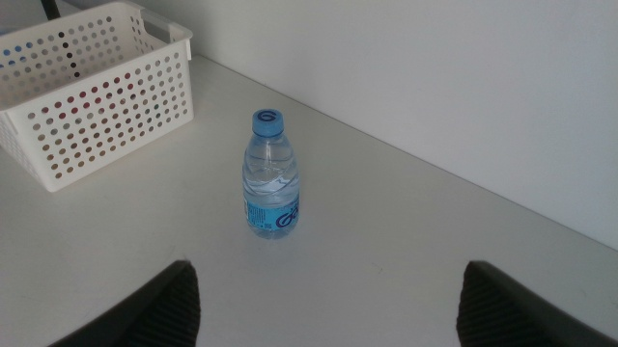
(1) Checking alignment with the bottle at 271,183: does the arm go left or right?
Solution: I'm going with left.
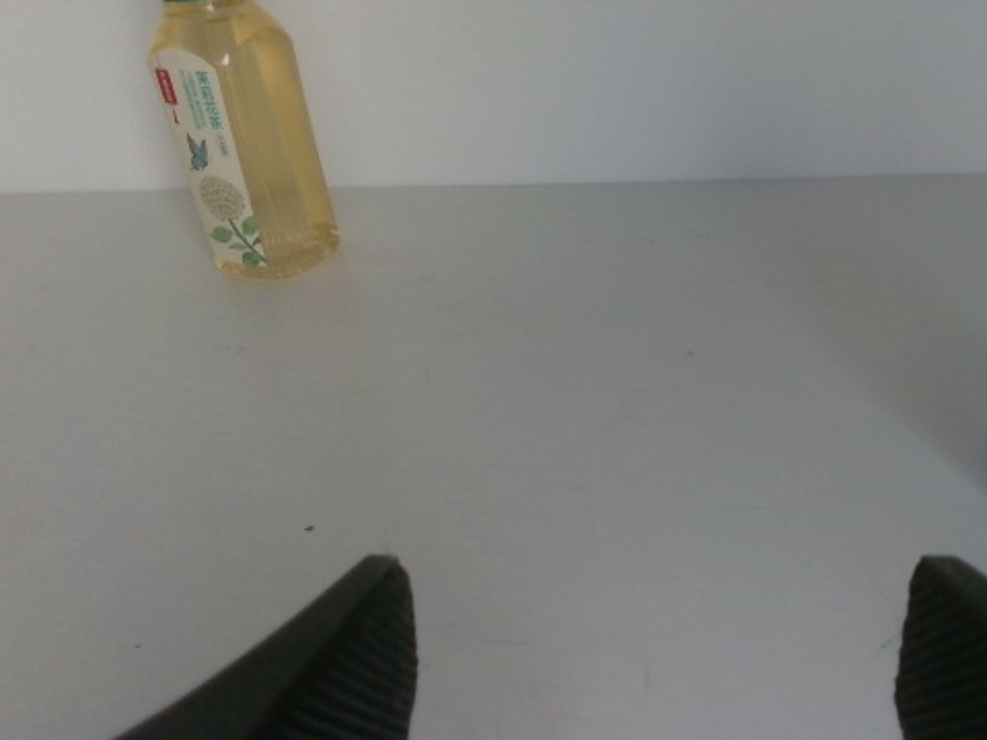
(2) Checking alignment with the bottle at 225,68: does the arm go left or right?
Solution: I'm going with left.
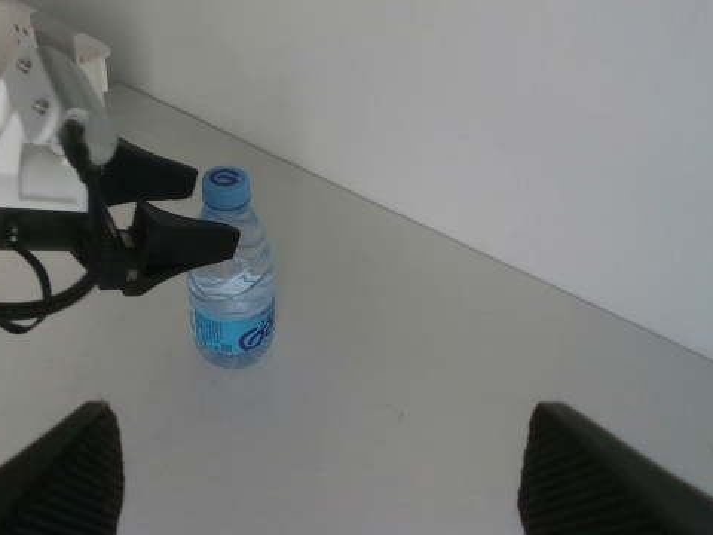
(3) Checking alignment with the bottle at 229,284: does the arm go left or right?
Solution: I'm going with left.
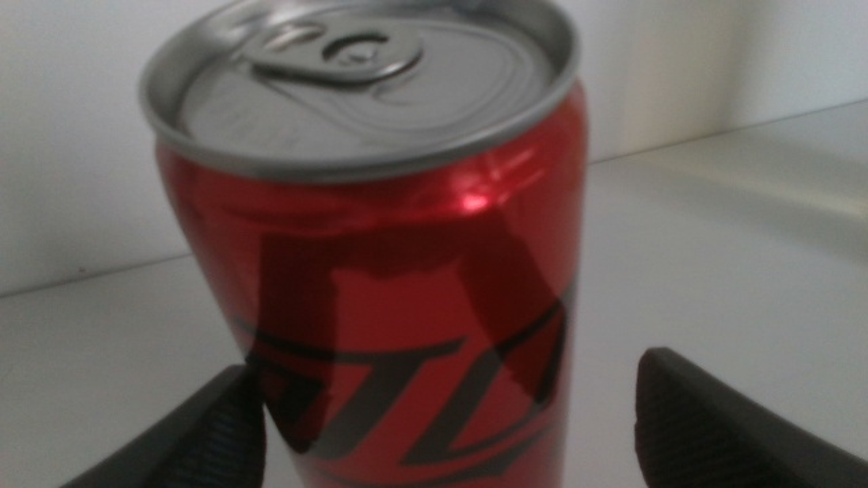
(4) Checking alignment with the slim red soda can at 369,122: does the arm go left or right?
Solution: I'm going with left.
